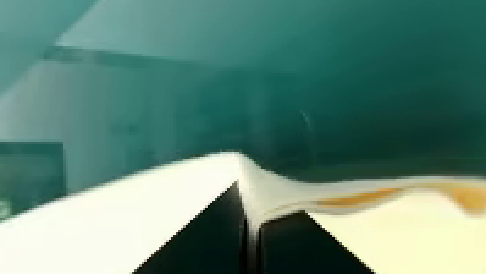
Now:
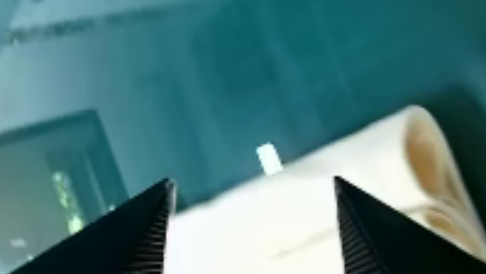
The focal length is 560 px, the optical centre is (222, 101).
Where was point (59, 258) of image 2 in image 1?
on the gripper
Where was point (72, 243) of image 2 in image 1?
on the gripper
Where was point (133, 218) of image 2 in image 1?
on the gripper
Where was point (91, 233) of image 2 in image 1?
on the gripper
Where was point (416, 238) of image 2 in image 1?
on the gripper
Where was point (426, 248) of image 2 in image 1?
on the gripper
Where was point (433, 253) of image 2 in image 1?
on the gripper
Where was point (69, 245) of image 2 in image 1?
on the gripper
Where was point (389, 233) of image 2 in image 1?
on the gripper
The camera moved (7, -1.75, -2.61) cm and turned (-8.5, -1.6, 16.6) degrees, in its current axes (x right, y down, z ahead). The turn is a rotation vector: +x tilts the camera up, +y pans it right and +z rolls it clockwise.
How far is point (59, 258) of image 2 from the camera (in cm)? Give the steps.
In image 1: it moves with the camera, so can't triangulate
Depth: about 11.8 cm
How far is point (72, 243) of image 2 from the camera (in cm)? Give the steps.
In image 1: it moves with the camera, so can't triangulate
Depth: about 12.5 cm
